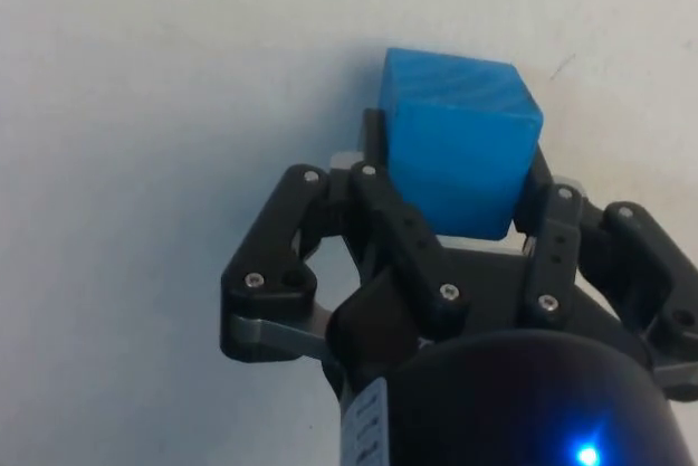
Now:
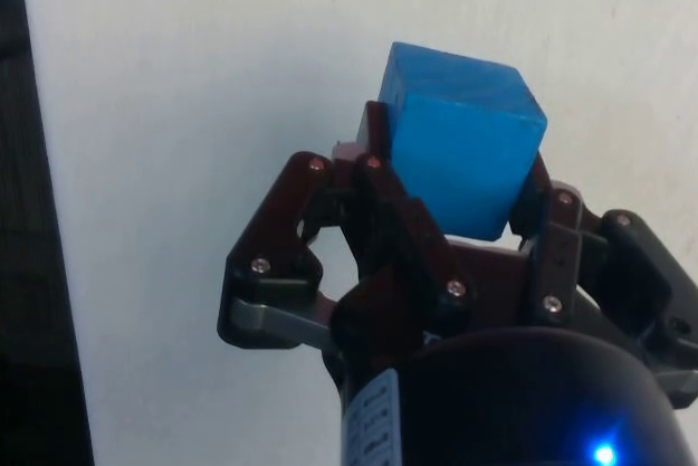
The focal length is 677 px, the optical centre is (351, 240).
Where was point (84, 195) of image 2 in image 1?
out of view
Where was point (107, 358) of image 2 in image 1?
out of view
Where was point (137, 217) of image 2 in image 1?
out of view
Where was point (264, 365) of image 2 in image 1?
[177, 264]
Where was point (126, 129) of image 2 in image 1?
out of view
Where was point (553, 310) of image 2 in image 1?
moved
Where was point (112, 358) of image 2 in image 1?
out of view
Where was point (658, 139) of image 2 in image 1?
out of view
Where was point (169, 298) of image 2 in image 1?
[23, 164]
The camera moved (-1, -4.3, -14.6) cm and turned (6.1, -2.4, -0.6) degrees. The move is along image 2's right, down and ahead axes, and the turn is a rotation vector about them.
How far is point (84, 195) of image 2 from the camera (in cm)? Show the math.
Match in image 1: out of view, so can't triangulate
Depth ≈ 43.4 cm
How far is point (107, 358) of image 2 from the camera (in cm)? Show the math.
Match in image 1: out of view, so can't triangulate
Depth ≈ 48.7 cm
